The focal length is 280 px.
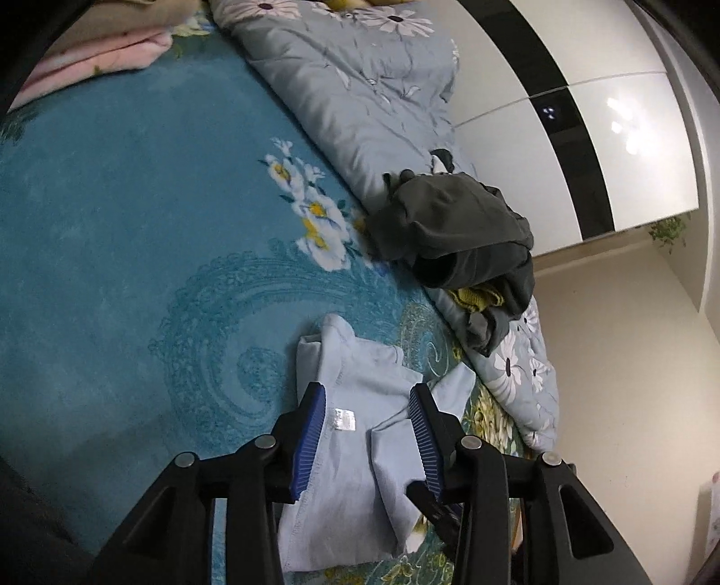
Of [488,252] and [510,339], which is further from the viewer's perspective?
[510,339]

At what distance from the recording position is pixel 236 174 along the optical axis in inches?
9.12

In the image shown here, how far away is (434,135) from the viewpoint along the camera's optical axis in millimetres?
717

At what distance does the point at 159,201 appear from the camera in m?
0.168

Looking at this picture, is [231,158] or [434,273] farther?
[434,273]

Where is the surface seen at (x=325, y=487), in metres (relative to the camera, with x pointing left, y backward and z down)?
(0.032, -0.203, 0.154)

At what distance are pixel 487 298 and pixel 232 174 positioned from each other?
43.1 centimetres

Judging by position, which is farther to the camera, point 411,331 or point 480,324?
point 480,324

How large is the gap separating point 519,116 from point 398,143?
1.224m

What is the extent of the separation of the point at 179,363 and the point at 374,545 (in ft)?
0.867

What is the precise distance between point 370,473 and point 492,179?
5.292ft

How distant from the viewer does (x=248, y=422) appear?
18.5 centimetres

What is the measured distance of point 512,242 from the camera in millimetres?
392

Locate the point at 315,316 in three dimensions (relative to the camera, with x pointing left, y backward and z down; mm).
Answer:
(46, -269, 6)

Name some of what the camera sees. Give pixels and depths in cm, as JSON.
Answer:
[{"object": "small white label", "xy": [341, 420], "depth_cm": 23.2}, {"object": "light blue garment", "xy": [356, 468], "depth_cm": 23.4}]

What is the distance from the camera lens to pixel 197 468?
60 millimetres

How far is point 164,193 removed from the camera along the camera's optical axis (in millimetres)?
172

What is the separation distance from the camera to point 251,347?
8.19 inches
